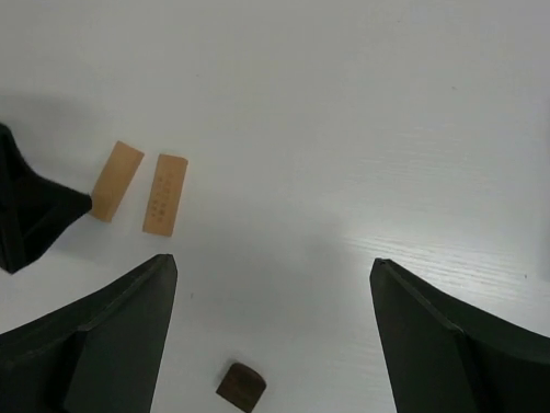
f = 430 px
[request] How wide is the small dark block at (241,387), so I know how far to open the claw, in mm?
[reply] About 34 mm.
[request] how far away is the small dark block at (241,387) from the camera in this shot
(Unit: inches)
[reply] About 14.5 in.
